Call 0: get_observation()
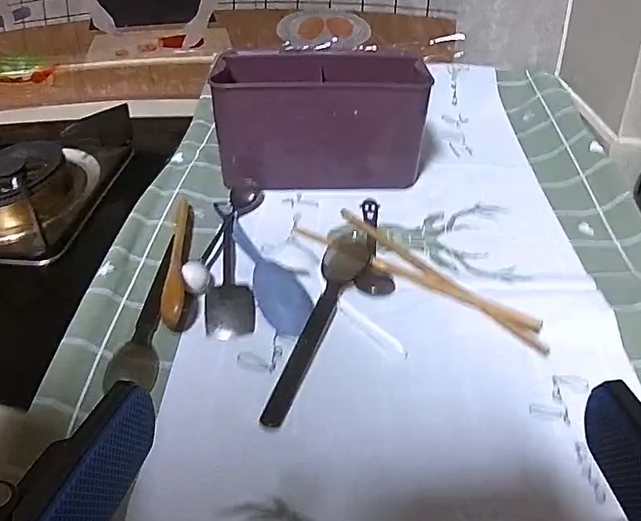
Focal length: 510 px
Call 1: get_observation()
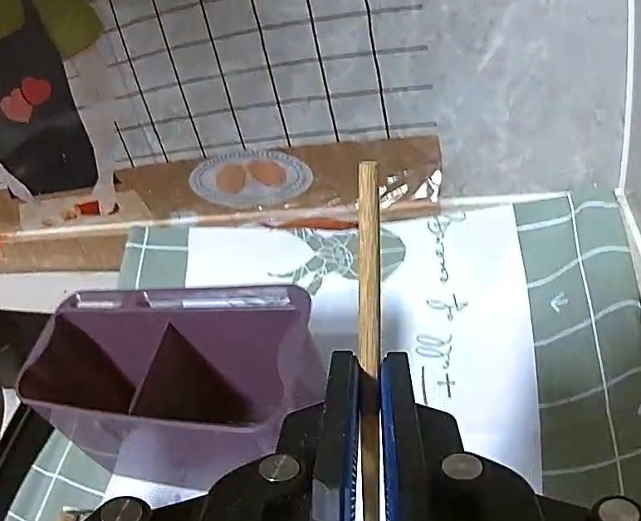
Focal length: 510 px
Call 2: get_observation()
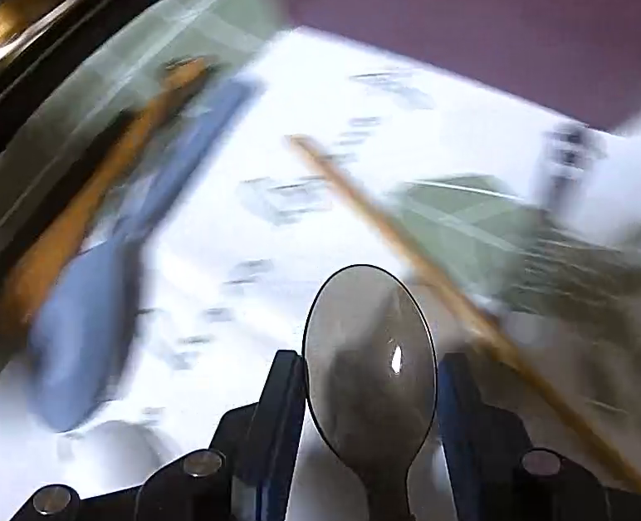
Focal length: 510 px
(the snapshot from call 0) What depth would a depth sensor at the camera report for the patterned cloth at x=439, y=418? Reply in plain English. 27.3 cm or so.
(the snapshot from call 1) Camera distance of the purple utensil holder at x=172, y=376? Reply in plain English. About 30.3 cm from the camera.
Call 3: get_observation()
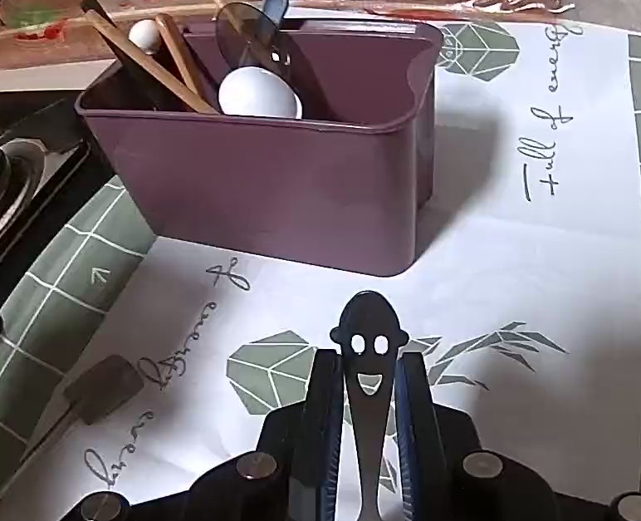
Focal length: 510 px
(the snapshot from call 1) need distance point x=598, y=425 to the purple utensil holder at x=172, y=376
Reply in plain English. Straight line: 26.2 cm.
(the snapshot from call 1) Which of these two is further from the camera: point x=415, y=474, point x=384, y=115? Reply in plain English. Point x=384, y=115 is deeper.
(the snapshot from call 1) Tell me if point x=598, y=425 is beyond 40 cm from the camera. no
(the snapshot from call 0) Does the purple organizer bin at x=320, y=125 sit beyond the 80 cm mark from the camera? no
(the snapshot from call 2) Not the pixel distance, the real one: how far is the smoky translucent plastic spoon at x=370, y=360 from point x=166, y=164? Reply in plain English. About 12.0 cm, straight-line.
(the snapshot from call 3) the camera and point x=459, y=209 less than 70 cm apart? yes
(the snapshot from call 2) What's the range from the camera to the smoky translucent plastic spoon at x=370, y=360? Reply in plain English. 12.2 cm from the camera.
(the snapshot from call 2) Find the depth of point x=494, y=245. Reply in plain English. Its depth is about 16.3 cm.
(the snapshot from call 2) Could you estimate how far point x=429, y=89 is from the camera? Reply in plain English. It's roughly 20.0 cm from the lens.
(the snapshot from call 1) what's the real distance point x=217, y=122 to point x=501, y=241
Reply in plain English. Just about 24.9 cm.
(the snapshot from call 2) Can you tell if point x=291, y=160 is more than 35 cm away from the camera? no
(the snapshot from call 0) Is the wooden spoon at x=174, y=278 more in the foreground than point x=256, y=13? yes
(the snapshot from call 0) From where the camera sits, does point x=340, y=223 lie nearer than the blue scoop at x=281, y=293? no
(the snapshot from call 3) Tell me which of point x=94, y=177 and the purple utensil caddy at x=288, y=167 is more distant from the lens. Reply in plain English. Probably point x=94, y=177.
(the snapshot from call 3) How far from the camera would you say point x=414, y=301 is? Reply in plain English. Approximately 26.5 cm.
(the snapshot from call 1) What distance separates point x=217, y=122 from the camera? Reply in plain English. Maybe 40.9 cm.
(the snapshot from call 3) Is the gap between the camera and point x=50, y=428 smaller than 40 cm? yes
